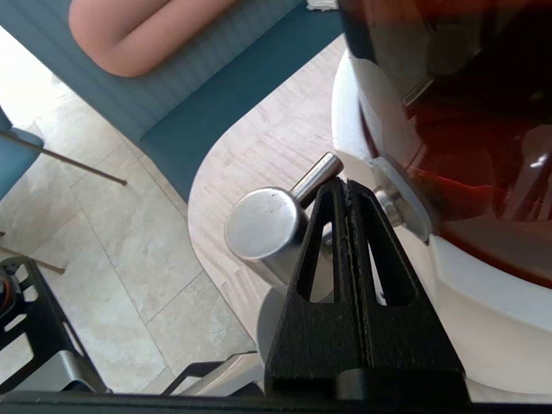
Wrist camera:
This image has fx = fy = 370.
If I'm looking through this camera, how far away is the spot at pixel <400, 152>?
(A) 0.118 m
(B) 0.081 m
A
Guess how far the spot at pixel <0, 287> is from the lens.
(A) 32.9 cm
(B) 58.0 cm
B
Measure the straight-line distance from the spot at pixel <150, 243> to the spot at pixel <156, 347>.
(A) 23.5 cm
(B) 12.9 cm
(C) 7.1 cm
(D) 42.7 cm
D
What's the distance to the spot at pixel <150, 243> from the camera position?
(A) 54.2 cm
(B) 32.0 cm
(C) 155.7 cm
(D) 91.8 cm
C
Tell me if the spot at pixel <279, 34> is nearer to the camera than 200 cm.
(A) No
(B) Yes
B
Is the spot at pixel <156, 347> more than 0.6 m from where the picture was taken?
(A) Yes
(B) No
A
